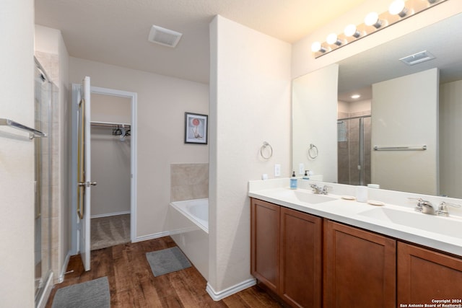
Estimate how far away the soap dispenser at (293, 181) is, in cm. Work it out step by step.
Opposite edges: (293, 170), (293, 189)
Physical size ~ 19.2 cm
Size in the image = 189 - 170 = 19 px
Focal length ~ 210 px
Distance = focal length * physical size / size in the image = 210 * 19.2 / 19 = 212.2 cm
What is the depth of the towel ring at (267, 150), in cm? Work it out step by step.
Opposite edges: (266, 141), (266, 159)
Physical size ~ 18.2 cm
Size in the image = 159 - 141 = 18 px
Distance = focal length * physical size / size in the image = 210 * 18.2 / 18 = 212.3 cm
